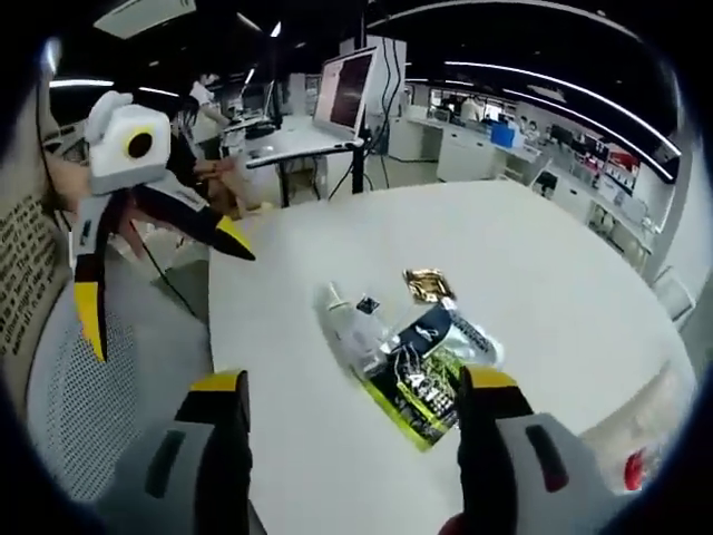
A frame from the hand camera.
closest to lens, point (379, 414) or the monitor @ (345, 89): point (379, 414)
point (466, 293) vs point (526, 253) nearer: point (466, 293)
estimated depth of point (490, 146) (mm): 1940
point (466, 110) to point (526, 253) dist (mm): 3917
farther item, point (466, 110) vs point (348, 422): point (466, 110)
